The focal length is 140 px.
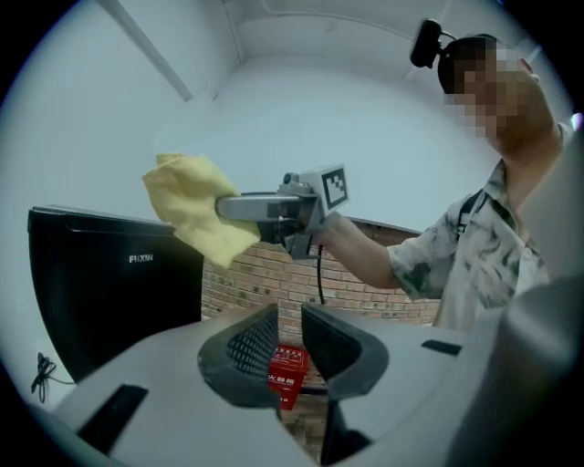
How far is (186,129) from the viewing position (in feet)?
2.217

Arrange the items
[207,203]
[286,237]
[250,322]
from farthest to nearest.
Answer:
1. [286,237]
2. [207,203]
3. [250,322]

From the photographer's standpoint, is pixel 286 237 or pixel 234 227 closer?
pixel 234 227

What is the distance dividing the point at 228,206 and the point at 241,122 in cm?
98.3

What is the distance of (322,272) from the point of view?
81.5 centimetres

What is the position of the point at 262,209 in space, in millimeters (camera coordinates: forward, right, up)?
(164, -37, 29)

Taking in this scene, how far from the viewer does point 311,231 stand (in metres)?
0.194

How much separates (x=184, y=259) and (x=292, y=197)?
0.337 m

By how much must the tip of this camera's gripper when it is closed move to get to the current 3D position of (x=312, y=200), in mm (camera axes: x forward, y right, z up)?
(70, 19, 98)

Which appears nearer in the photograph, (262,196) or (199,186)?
(199,186)

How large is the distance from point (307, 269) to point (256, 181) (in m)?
0.589

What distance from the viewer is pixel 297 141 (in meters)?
0.724

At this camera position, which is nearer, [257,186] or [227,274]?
[257,186]

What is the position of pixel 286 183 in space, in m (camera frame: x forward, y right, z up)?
(0.223, -0.011, 0.083)

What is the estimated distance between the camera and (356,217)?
701mm

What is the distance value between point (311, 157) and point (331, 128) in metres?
0.266

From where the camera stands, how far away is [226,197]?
0.152 meters

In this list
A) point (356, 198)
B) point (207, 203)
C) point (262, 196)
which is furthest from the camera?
point (356, 198)

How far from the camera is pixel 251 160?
0.731 meters

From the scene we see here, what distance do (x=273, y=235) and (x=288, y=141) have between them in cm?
75.1

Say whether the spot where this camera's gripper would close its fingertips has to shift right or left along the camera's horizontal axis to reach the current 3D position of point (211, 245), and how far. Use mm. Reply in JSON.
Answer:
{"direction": "left", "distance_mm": 100}

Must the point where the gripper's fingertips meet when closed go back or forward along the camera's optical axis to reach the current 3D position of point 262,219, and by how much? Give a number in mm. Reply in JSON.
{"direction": "forward", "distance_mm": 58}

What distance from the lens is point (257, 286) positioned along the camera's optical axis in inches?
32.95

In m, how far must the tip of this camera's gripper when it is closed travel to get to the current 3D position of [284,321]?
0.879

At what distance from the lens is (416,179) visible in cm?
68.8

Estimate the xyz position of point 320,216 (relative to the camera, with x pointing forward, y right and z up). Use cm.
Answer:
(19.1, 4.0, 2.4)

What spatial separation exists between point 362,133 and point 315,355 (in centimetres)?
105.3
